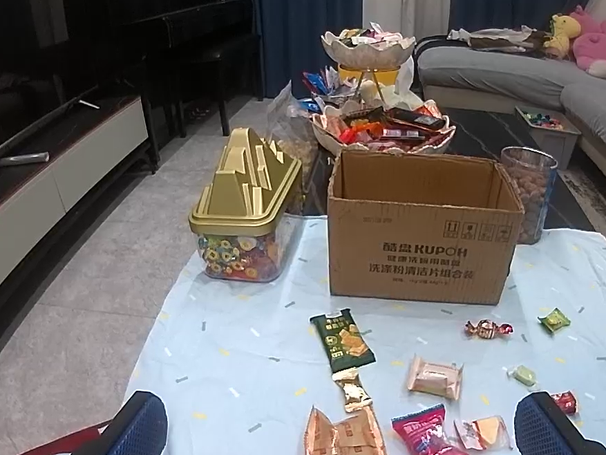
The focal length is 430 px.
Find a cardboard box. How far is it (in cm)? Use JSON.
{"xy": [416, 227], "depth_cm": 48.6}
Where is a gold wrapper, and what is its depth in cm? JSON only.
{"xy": [351, 442], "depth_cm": 37.1}
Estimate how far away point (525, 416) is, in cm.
10.2
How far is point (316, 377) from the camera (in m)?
0.469
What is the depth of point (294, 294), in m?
0.576
